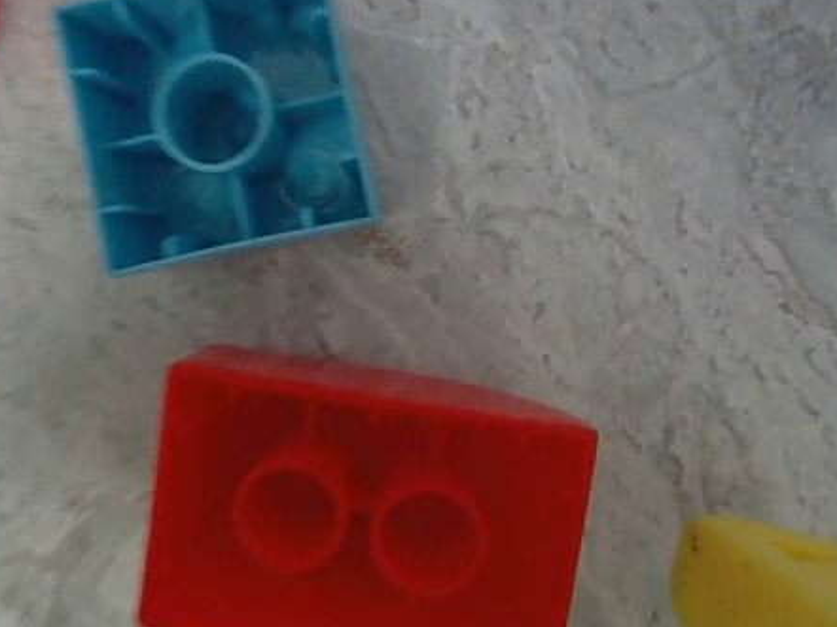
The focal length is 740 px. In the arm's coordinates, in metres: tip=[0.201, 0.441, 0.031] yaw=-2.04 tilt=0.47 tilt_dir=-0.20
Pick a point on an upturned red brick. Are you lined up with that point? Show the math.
Upturned red brick: pixel (366, 527)
Where the gripper would land: (319, 559)
Error right in the picture ≈ 0.006 m
Error up in the picture ≈ 0.005 m
Picture right, in the arm's axes = (cos(yaw), sin(yaw)) = (cos(-2.04), sin(-2.04)) = (-0.452, -0.892)
Picture up, in the arm's axes = (-sin(yaw), cos(yaw)) = (0.892, -0.452)
Move = error right × picture right + error up × picture up = 0.006 × (-0.452, -0.892) + 0.005 × (0.892, -0.452) = (0.002, -0.008) m
Goal = tip + move = (0.201, 0.441) + (0.002, -0.008) = (0.203, 0.433) m
Length of the move = √(0.002² + (-0.008)²) = 0.008 m
Lined up (within 0.02 m)? 0.008 < 0.02, so yes
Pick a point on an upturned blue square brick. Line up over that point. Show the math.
Upturned blue square brick: pixel (214, 105)
Where the gripper would land: (319, 559)
Error right in the picture ≈ -0.011 m
Error up in the picture ≈ 0.057 m
Picture right, in the arm's axes = (cos(yaw), sin(yaw)) = (cos(-2.04), sin(-2.04)) = (-0.452, -0.892)
Picture up, in the arm's axes = (-sin(yaw), cos(yaw)) = (0.892, -0.452)
Move = error right × picture right + error up × picture up = -0.011 × (-0.452, -0.892) + 0.057 × (0.892, -0.452) = (0.056, -0.016) m
Goal = tip + move = (0.201, 0.441) + (0.056, -0.016) = (0.257, 0.425) m
Length of the move = √(0.056² + (-0.016)²) = 0.058 m
Lined up before the move (within 0.02 m)? 0.058 ≥ 0.02, so no
